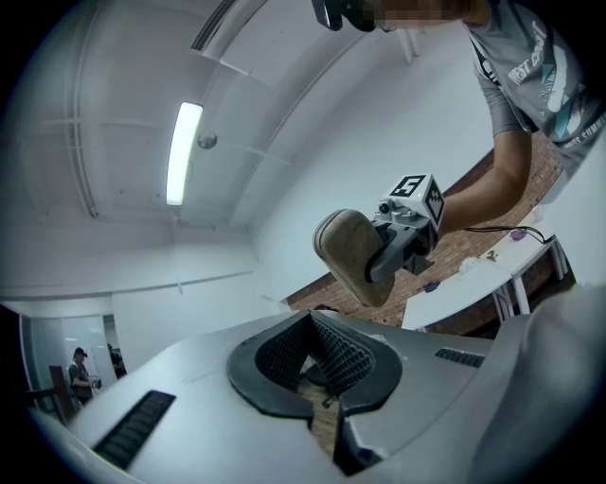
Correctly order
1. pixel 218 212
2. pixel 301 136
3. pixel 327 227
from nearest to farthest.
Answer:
1. pixel 327 227
2. pixel 301 136
3. pixel 218 212

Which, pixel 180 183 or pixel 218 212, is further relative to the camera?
pixel 218 212

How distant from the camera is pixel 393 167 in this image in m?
1.305

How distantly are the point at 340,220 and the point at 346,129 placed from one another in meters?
2.122

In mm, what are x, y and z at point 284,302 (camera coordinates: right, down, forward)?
(-400, 1242, 2698)

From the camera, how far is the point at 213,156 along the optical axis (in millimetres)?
1729

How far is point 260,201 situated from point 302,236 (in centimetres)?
124.7

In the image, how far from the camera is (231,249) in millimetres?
2762

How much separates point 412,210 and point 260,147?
2452 mm

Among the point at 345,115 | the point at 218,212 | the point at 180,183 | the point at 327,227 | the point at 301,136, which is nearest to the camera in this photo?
the point at 327,227

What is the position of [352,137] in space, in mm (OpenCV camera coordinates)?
(611, -1321, 1543)

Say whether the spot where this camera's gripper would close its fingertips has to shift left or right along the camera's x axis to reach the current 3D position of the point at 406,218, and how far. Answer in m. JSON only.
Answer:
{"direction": "right", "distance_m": 0.144}

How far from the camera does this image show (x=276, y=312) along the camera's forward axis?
259.1 centimetres

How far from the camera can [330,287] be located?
6.661 ft

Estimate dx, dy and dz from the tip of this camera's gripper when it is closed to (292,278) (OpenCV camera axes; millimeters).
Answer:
(-222, 589, 2269)

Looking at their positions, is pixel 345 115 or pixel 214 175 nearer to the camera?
pixel 345 115

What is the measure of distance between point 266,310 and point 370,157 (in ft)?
9.804

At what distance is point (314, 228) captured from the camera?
2.024m

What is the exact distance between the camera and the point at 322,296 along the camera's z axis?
2.139 meters

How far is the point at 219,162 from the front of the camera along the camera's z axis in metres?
1.855

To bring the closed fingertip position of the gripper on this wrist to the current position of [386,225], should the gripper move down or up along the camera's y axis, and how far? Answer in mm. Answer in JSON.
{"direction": "up", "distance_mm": 79}

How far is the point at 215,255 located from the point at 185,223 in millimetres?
916

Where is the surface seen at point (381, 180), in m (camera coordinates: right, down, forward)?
(0.844, -0.674, 1.405)

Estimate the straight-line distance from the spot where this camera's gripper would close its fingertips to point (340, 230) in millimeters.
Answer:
78

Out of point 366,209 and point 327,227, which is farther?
point 366,209

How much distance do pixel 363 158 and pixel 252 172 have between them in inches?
65.31

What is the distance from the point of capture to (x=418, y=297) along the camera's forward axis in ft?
3.938
